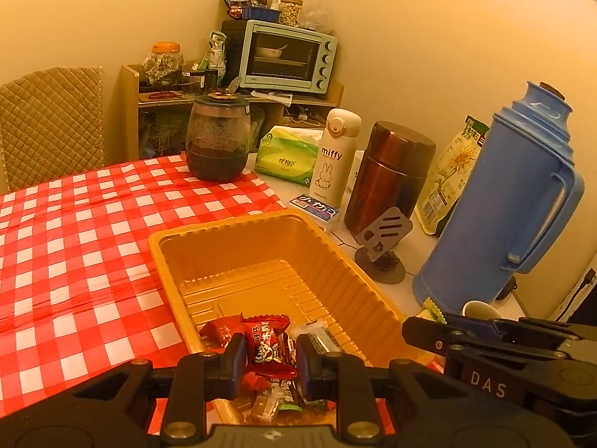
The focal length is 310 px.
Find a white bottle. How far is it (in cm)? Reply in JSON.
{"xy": [337, 146], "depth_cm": 50.8}
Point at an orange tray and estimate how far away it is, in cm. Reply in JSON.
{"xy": [270, 263], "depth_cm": 43.5}
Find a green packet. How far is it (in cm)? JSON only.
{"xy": [288, 152], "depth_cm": 63.0}
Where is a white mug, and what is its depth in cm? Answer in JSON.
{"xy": [474, 308], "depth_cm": 34.4}
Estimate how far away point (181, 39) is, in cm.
106.8
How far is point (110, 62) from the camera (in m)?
0.975
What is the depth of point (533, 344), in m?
0.137
